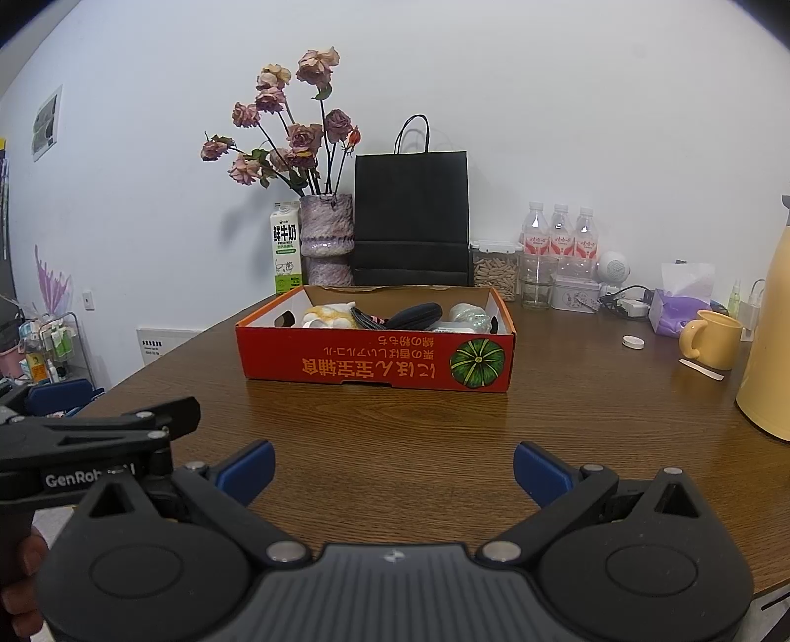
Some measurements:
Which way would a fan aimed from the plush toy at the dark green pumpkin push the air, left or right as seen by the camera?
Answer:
right
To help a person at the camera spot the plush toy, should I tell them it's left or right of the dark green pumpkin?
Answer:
left
